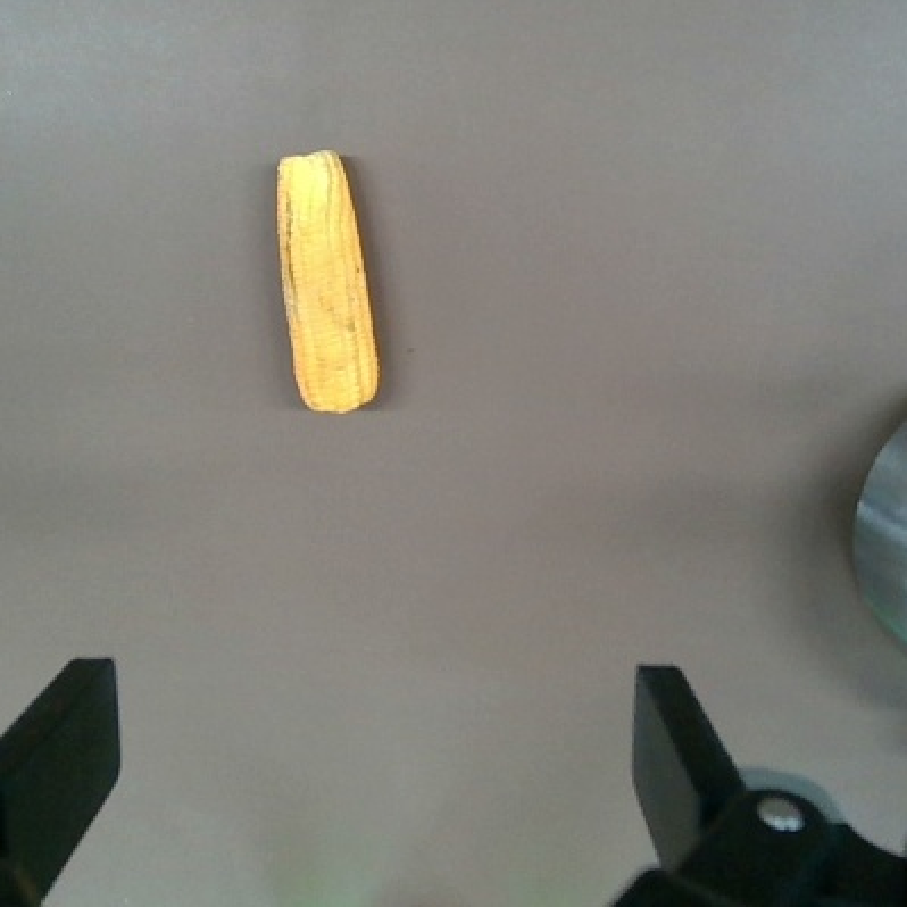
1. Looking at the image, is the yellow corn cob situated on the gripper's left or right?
Left.
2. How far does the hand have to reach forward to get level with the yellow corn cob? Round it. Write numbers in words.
Fourteen inches.
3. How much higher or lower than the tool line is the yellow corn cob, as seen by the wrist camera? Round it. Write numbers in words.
Up: three inches.
